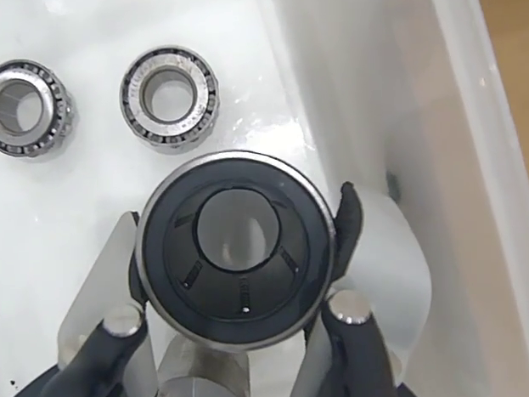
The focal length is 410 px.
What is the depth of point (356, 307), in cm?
8.7
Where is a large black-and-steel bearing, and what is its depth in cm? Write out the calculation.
Pixel: (230, 306)
Edges: (136, 250), (334, 250)
Size in the image = 334 - 136 = 198 px
True size ≈ 5.2 cm
Depth = focal length * true size / size in the image = 410 * 5.2 / 198 = 10.8 cm
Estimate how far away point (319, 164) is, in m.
0.167
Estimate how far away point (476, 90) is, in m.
0.072
